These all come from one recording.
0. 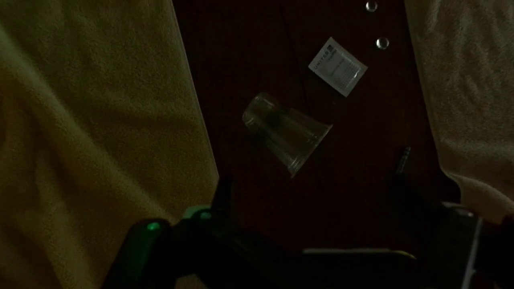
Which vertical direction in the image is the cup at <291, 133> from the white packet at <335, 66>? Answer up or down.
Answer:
Down.
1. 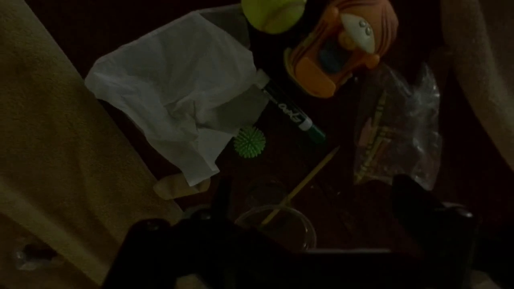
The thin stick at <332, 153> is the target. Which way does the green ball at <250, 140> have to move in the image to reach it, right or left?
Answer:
Right.
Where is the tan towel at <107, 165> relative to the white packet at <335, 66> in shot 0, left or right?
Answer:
Left.
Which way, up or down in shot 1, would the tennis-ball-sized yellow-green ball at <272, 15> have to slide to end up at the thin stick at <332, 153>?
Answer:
Down.
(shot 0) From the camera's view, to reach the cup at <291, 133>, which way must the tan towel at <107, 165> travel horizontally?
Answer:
Right.
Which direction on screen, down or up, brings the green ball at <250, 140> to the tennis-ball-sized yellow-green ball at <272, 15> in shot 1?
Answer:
Up.
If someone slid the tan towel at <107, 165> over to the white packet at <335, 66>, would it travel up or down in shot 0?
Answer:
Up.
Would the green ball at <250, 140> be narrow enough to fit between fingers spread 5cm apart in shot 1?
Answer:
Yes.
